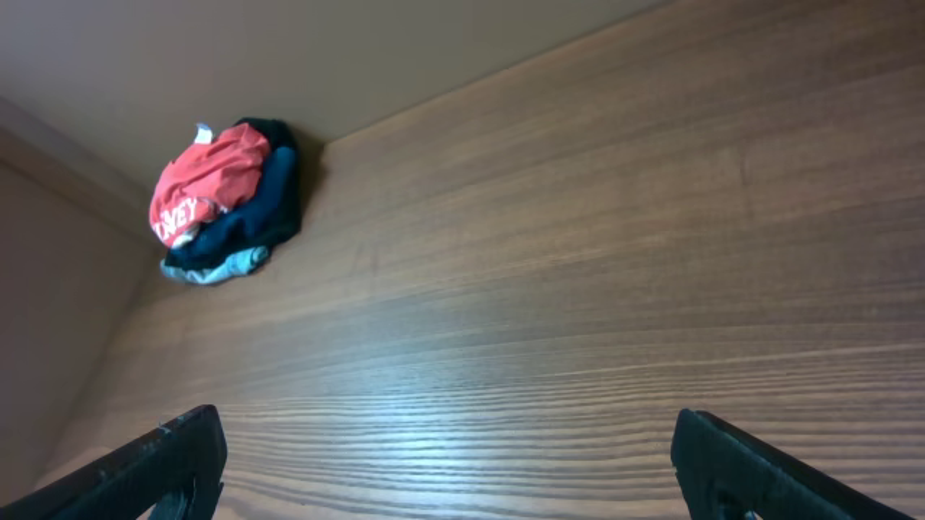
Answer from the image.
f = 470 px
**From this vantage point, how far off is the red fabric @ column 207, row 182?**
About 74.3 centimetres from the camera.

